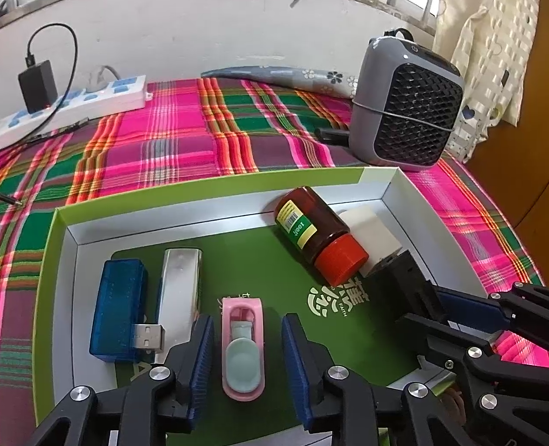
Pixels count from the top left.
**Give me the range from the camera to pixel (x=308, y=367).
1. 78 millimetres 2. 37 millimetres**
1. 78 millimetres

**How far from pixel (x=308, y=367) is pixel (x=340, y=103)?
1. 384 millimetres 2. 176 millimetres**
1. 384 millimetres

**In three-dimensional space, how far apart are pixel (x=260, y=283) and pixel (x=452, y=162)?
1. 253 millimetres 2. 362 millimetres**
2. 362 millimetres

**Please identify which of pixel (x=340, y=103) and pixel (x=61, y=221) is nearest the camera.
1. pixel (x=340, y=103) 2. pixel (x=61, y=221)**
2. pixel (x=61, y=221)

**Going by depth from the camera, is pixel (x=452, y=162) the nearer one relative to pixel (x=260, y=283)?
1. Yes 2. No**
2. No

